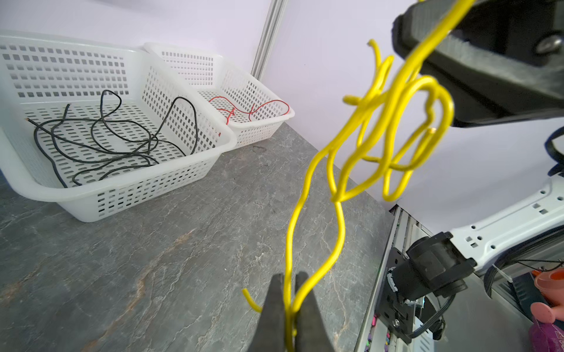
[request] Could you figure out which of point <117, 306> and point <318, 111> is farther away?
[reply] It would be point <318, 111>.
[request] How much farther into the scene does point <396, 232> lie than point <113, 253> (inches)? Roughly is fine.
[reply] Point <396, 232> is 12 inches farther back.
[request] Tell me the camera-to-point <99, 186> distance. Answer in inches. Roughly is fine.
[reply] It's 8 inches away.
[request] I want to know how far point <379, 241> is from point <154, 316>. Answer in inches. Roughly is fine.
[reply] Close to 19 inches.
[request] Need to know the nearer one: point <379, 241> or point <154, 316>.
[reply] Point <154, 316>.
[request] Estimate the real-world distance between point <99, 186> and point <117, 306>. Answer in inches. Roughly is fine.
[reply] Close to 5 inches.
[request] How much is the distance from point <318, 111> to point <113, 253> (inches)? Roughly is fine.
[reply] Best guess: 27 inches.
